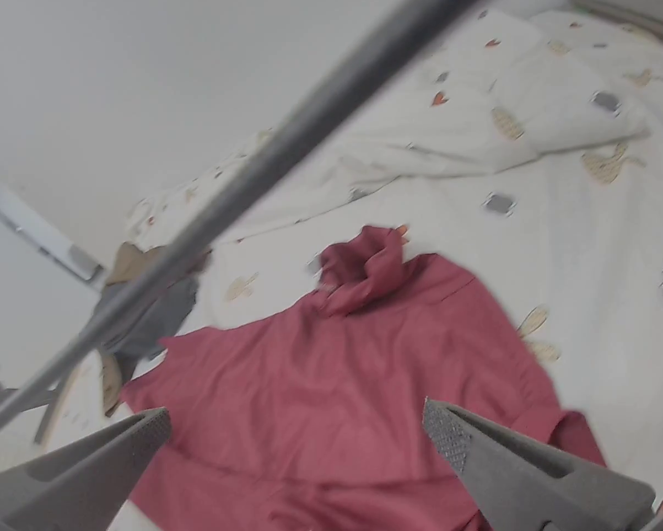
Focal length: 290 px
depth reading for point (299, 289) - 44.8 cm
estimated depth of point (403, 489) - 20.1 cm
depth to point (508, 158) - 34.2 cm
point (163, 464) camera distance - 32.6 cm
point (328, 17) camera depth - 68.2 cm
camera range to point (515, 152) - 33.1 cm
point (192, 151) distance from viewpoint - 104.2 cm
